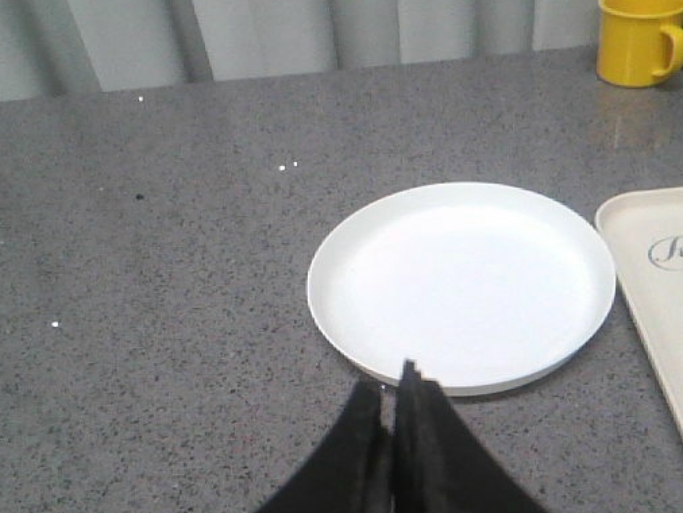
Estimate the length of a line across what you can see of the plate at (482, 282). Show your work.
Real size ≈ 18.1 cm
Edges: (307, 288), (614, 288)
Size in the image = 614 − 307 = 307 px
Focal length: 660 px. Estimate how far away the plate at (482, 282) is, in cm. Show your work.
Distance = focal length × real size / size in the image = 660 × 18.1 / 307 = 38.9 cm
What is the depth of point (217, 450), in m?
0.344
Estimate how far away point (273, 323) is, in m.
0.412
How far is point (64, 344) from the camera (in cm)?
41.5
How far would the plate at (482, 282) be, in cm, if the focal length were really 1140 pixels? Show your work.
Distance = focal length × real size / size in the image = 1140 × 18.1 / 307 = 67.2 cm
